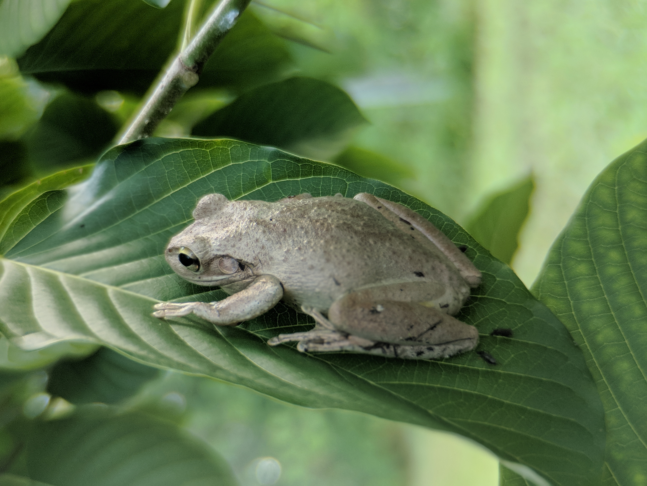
Quick one: the large glossy leaf at [290, 118] or point [270, 358], which is farther out from the camera?
[a] the large glossy leaf at [290, 118] [b] point [270, 358]
a
Okay, point [331, 293] versus point [333, 101]: which one's closer to the camera?
[a] point [331, 293] [b] point [333, 101]
a
Point [153, 246] closer than 0.06 m to the lens?
[a] No [b] Yes
a
How distant is the large glossy leaf at [290, 118] from point [331, 293]?
[a] 0.03 m [b] 0.06 m [c] 0.10 m [d] 0.19 m
b
